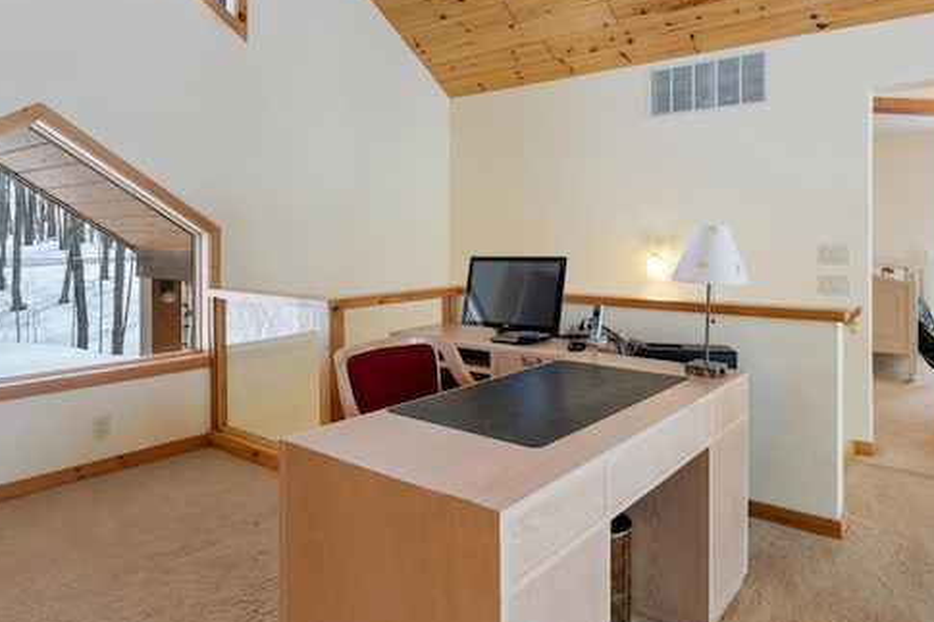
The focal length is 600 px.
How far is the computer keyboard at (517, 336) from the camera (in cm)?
288.6
